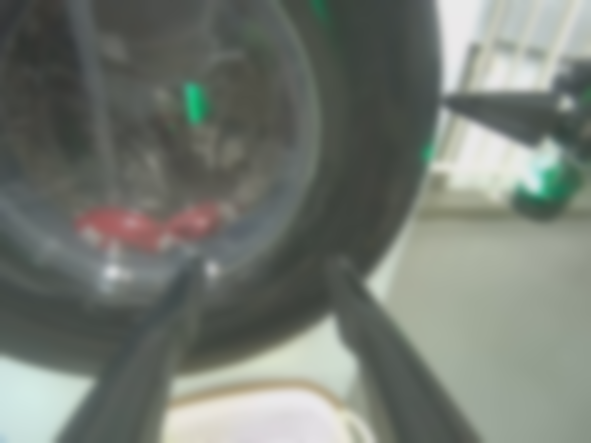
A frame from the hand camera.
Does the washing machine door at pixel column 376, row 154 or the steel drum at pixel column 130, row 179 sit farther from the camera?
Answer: The steel drum
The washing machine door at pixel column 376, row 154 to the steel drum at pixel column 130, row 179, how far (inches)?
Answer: About 10.4 in
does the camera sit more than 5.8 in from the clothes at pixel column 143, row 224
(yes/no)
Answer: Yes
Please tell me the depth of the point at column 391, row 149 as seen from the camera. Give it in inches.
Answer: About 10.5 in
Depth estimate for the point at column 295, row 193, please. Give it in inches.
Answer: About 12.3 in
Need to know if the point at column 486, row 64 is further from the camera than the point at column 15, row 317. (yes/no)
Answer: Yes
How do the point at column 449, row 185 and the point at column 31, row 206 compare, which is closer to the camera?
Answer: The point at column 31, row 206
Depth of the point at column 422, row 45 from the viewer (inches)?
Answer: About 8.8 in
